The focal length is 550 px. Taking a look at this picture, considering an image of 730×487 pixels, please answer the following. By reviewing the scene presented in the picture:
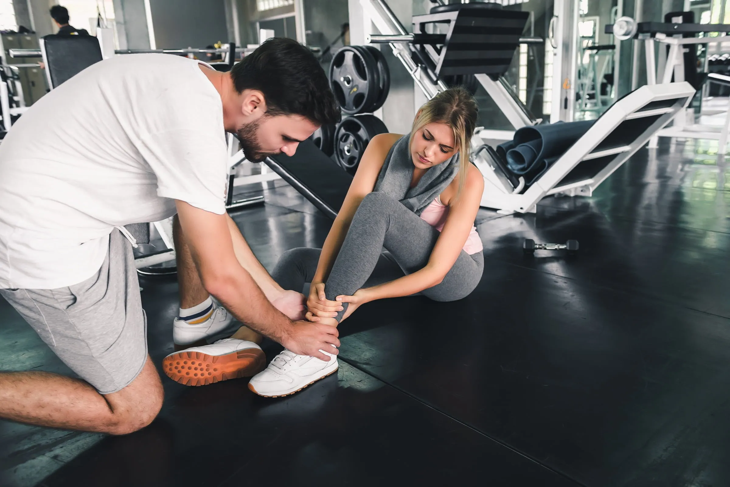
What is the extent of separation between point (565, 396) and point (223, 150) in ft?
3.31

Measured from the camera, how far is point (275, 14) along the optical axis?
8.94 metres

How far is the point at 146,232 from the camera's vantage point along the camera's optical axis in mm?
1545

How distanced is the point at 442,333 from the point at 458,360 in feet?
0.59

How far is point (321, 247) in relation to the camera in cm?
270

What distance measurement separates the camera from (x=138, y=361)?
4.16 ft

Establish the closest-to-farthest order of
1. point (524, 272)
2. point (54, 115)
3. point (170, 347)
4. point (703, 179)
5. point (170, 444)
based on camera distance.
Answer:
1. point (54, 115)
2. point (170, 444)
3. point (170, 347)
4. point (524, 272)
5. point (703, 179)

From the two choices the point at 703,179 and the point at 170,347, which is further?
the point at 703,179

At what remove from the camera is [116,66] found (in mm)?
1058

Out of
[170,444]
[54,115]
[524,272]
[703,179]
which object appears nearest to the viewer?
[54,115]

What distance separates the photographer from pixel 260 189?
4.23 m

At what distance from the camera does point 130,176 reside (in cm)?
110

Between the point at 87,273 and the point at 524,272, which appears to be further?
the point at 524,272

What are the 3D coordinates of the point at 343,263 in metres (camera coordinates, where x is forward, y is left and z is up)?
(1.49, 0.06, -0.05)

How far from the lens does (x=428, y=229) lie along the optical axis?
1.67 metres

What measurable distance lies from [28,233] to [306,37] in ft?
25.8

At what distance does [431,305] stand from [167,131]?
47.8 inches

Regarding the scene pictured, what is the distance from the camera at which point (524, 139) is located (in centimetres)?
317

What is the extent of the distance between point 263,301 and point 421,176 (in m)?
0.80

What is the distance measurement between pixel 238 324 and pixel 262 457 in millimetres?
690

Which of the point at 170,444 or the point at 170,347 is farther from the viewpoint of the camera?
the point at 170,347

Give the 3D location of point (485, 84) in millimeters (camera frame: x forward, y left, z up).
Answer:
(3984, -879, 1162)

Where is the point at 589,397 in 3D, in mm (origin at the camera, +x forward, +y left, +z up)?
(1361, -558, -383)
